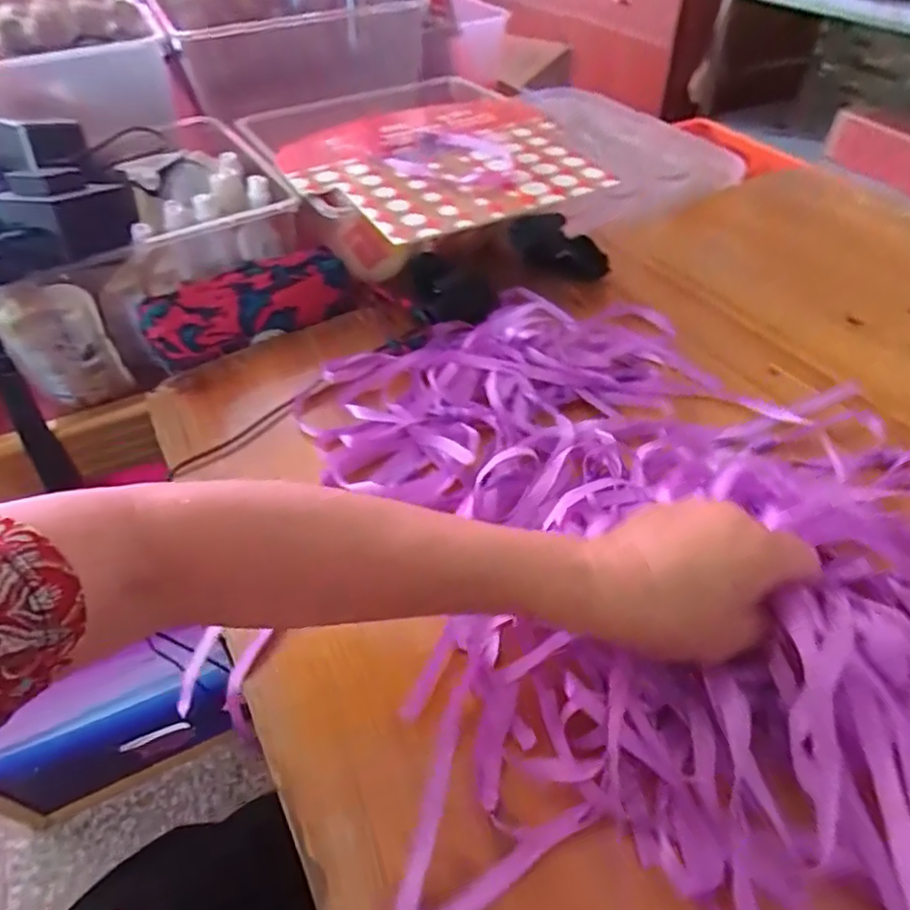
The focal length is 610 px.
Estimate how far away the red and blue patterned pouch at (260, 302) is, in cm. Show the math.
Edge pixels: (143, 340), (347, 268)
Actual size ~ 19.2 cm
Size in the image = sqrt((347 - 143)**2 + (340 - 268)**2) = 216 px
Depth = focal length * actual size / size in the image = 610 * 19.2 / 216 = 54.2 cm
